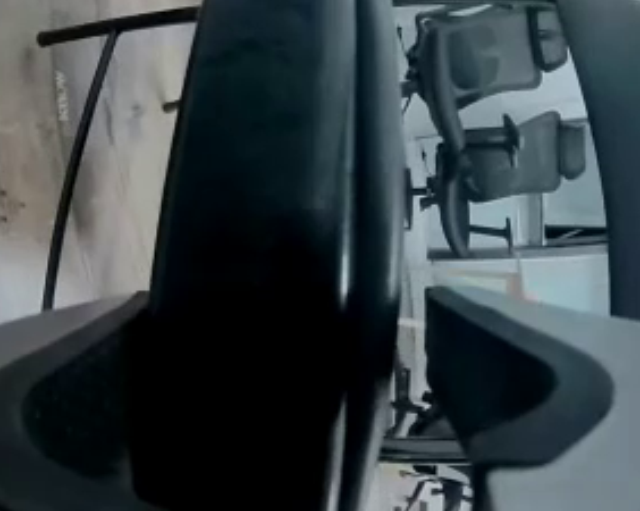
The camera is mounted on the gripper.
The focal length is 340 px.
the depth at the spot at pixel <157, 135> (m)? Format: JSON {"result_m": 0.640}
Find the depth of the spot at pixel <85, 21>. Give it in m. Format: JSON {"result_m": 0.437}
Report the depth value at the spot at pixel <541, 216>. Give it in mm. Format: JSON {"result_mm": 2323}
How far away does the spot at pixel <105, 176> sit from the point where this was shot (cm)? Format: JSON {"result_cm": 55.5}
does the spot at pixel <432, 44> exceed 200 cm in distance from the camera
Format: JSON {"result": false}
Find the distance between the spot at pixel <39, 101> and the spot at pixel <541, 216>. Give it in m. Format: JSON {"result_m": 2.823}
